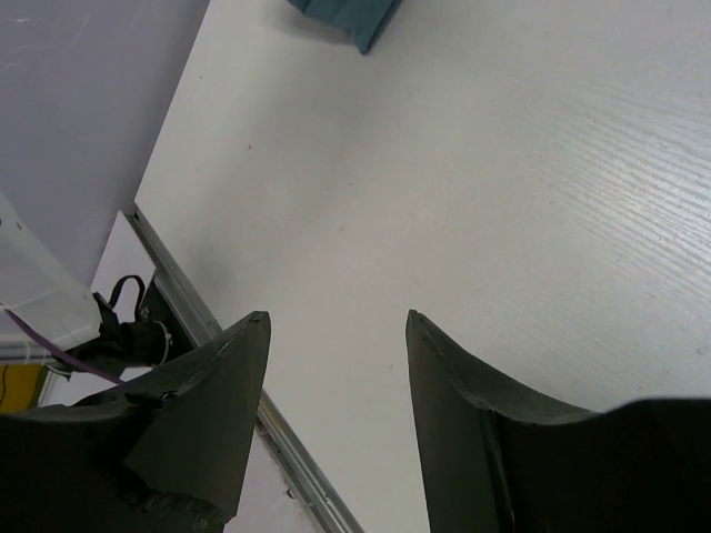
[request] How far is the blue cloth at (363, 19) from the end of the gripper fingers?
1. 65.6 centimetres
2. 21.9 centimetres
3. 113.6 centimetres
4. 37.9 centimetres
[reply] 4
